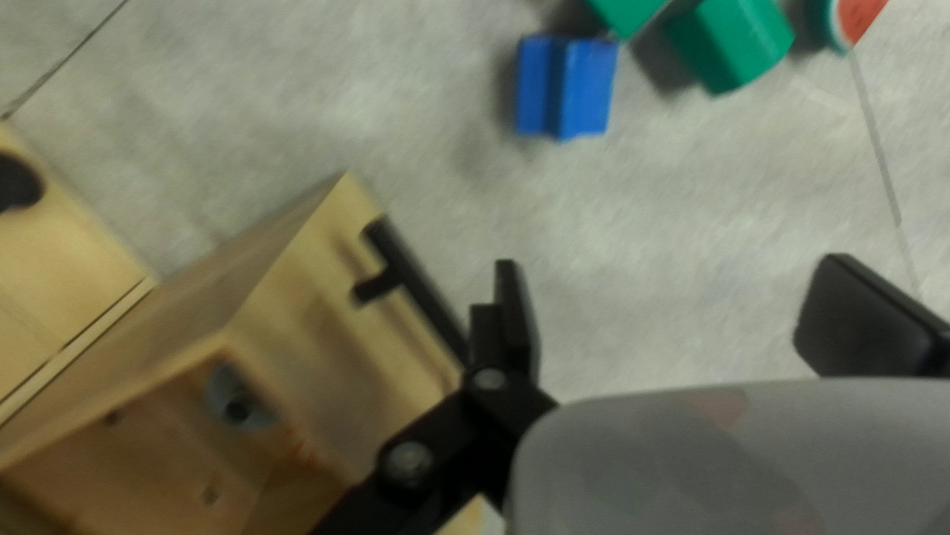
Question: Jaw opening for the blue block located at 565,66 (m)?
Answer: 0.043

